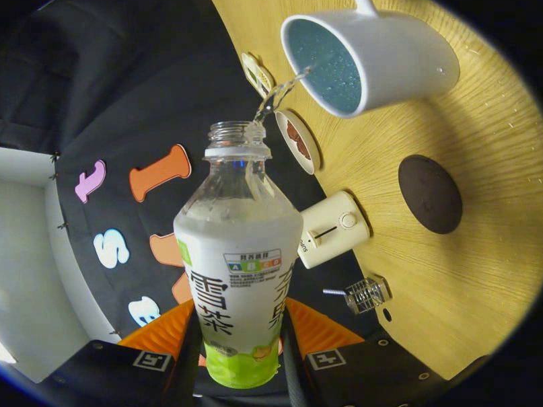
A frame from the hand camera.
Depth to the coaster at <430, 194>, please. Measure in millimetres.
197 mm

What distance is the white cup at <377, 65> from the camera at? Measure in millimetres.
71 mm

From the camera's point of view, is pixel <282, 307> or the bottle at <239, 260> farther away?
pixel <282, 307>

Does pixel <381, 297> lie farther from the camera than pixel <406, 199>? Reply YES or NO.
YES

Pixel <295, 144> — depth? Measure in millimetres.
666 mm

Distance from the coaster at <430, 194> to pixel <406, 199>? Measure in millimetres.
58 mm

